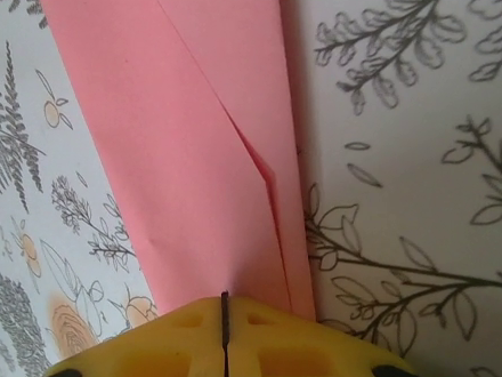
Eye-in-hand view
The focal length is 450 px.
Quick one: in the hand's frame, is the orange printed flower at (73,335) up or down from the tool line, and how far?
down: 5.9 centimetres

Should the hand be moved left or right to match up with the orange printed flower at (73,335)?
left

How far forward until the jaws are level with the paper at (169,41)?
approximately 1.7 centimetres

